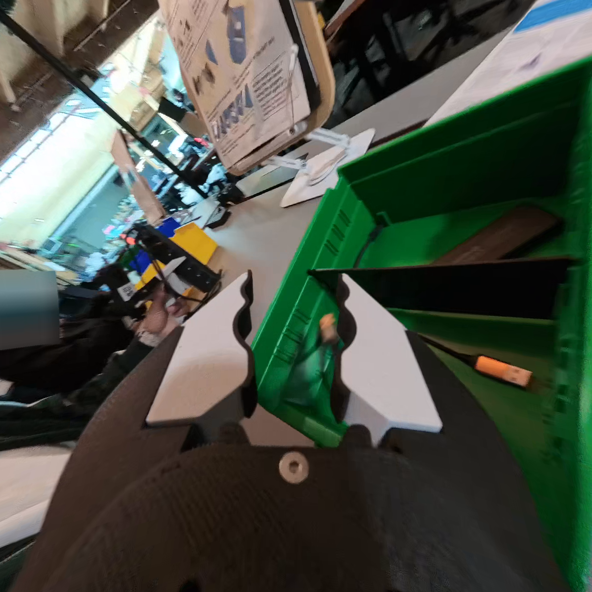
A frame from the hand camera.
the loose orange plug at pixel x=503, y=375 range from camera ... 18.0 centimetres
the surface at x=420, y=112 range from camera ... 44.1 centimetres
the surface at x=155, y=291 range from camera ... 49.5 centimetres
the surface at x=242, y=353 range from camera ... 8.0 centimetres
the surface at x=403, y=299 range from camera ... 24.0 centimetres
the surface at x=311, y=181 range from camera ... 57.7 centimetres
